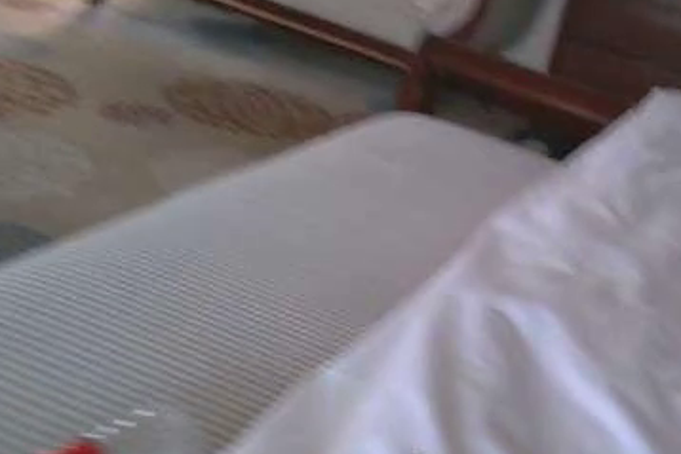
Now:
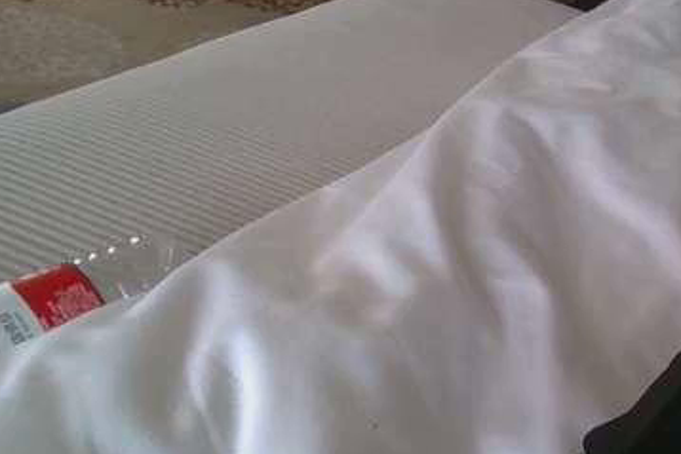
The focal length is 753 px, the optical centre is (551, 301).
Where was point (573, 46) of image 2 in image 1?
[539, 219]
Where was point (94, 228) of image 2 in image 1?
[100, 391]
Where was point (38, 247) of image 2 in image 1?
[48, 412]
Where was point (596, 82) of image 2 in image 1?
[561, 263]
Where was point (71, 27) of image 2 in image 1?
[41, 145]
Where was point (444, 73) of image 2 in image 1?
[414, 221]
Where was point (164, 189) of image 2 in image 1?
[159, 346]
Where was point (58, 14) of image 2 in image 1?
[28, 131]
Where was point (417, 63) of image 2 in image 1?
[390, 212]
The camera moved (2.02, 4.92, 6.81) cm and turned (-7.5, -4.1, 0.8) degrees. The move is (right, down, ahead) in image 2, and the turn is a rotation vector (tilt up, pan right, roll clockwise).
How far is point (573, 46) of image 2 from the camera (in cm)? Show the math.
Same point in image 1: (539, 219)
Lens distortion: small
Without the rotation = (539, 219) rotated by (7.5, 4.1, -0.8) degrees = (591, 117)
Shift in y = 117 − 46 = 71 px
Pixels from centre = 117 − 301 = -184 px
Depth = (focal length × move down − pixels from centre × move ahead) ÷ shift = (753 × 4.92 − (-184) × 6.81) ÷ 71 = (3704.76 − (-1253.04)) ÷ 71 = 4957.8 ÷ 71 = 69.8 cm
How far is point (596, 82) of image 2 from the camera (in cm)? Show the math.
Same point in image 1: (561, 263)
Lens distortion: small
Without the rotation = (561, 263) rotated by (7.5, 4.1, -0.8) degrees = (614, 162)
Shift in y = 162 − 82 = 80 px
Pixels from centre = 162 − 301 = -139 px
Depth = (focal length × move down − pixels from centre × move ahead) ÷ shift = (753 × 4.92 − (-139) × 6.81) ÷ 80 = (3704.76 − (-946.59)) ÷ 80 = 4651.35 ÷ 80 = 58.1 cm
